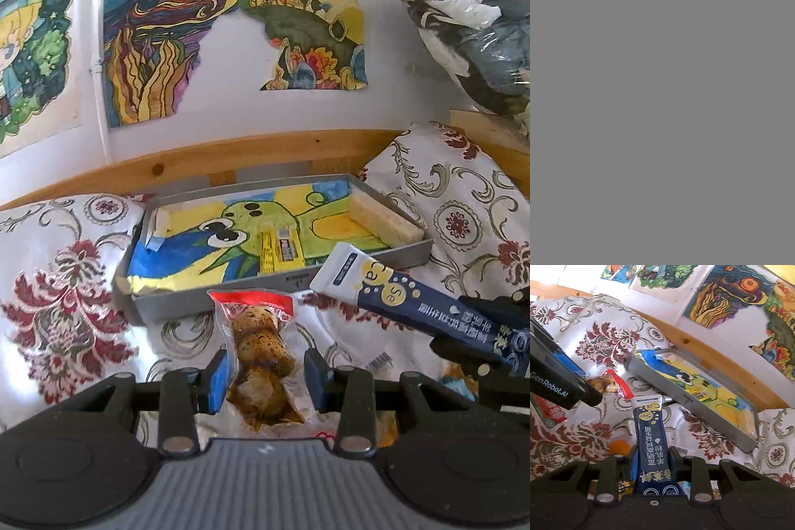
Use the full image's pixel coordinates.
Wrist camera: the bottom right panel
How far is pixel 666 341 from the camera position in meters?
0.575

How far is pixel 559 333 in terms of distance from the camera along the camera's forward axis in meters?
0.354

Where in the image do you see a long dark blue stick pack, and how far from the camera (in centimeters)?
[651,434], 14.8 centimeters

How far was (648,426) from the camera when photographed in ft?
0.514

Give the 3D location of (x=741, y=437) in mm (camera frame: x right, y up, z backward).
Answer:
(167, -82, -315)

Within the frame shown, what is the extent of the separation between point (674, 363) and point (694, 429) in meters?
0.299

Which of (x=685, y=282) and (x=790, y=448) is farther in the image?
(x=685, y=282)

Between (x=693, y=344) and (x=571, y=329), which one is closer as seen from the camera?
(x=571, y=329)

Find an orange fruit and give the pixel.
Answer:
(619,447)

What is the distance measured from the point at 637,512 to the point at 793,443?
411 millimetres

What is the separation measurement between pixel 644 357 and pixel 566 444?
11.61 inches

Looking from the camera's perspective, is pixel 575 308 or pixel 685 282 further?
pixel 685 282

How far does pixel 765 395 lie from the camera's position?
51.3 cm

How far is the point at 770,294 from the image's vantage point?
0.472 metres

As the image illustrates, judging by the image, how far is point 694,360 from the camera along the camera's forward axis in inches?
23.22

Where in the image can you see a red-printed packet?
[545,410]

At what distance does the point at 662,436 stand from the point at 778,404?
0.547 m

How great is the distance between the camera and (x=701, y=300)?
1.929ft

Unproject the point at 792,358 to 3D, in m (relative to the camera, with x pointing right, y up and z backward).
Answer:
(0.516, 0.167, -0.500)

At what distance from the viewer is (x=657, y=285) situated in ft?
2.079
